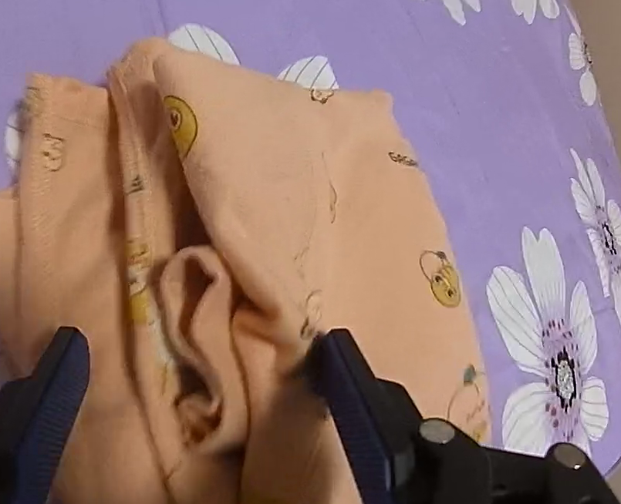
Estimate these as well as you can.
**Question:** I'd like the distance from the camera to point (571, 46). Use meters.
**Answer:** 0.742 meters

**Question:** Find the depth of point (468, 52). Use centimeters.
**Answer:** 43.9 centimeters

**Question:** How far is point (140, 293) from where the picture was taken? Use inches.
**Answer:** 4.6 inches

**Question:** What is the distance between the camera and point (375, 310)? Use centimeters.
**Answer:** 17.4 centimeters

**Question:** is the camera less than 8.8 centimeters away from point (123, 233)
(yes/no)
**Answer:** No

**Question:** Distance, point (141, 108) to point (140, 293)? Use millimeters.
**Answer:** 58 millimeters

